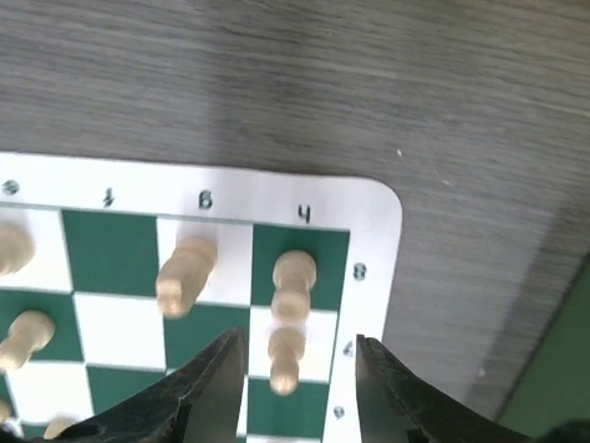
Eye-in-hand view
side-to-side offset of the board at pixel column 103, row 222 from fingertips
7.5 cm left.
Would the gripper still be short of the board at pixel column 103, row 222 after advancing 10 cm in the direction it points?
Nope.
